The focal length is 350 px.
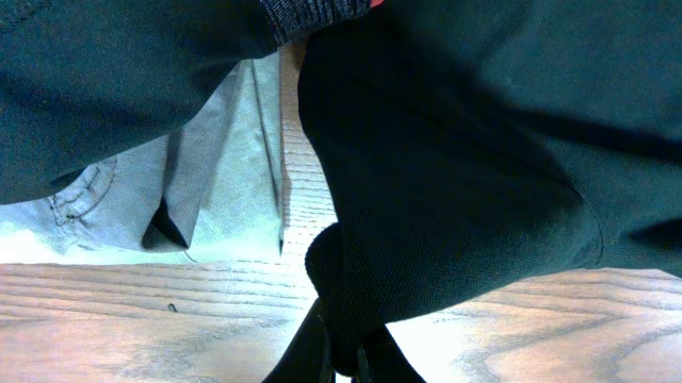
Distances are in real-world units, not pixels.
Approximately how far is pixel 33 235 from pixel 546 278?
0.280 metres

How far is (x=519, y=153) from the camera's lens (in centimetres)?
19.2

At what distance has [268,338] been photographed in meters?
0.219

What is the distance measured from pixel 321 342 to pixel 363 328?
1.1cm

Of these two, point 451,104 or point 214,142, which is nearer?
point 214,142

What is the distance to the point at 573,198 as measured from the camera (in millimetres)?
190

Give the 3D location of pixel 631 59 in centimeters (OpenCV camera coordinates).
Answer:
(15.3, -7.1, 18.2)

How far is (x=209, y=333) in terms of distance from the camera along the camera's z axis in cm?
21.6

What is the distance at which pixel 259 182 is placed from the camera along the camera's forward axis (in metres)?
0.165

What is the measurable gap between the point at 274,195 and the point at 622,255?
0.211m

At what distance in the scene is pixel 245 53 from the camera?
0.358ft

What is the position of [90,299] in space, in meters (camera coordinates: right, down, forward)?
(-0.151, 0.064, 0.205)

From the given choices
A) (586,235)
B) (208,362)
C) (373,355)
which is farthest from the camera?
(208,362)

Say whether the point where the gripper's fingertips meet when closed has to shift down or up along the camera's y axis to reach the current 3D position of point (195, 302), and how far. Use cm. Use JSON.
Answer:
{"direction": "down", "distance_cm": 3.4}

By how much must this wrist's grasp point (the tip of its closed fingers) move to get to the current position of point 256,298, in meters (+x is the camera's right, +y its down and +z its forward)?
(-0.052, 0.031, 0.116)

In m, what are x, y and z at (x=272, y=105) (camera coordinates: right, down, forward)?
(-0.035, -0.043, 0.171)

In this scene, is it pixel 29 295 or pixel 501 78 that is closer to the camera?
pixel 501 78

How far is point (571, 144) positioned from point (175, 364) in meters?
0.274

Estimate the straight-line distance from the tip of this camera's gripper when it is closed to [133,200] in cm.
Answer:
8.5

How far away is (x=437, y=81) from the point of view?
18.0 centimetres

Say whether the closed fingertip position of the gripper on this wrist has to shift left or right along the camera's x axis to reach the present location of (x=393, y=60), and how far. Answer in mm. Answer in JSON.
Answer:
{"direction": "right", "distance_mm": 27}

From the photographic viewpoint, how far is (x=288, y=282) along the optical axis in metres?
0.209

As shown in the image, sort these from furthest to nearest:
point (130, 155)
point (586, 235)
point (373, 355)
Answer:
point (586, 235) → point (130, 155) → point (373, 355)

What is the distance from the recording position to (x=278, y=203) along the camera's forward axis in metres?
0.174

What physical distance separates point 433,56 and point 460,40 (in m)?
0.015

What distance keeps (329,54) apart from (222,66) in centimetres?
7.4

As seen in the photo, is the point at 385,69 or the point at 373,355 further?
the point at 385,69
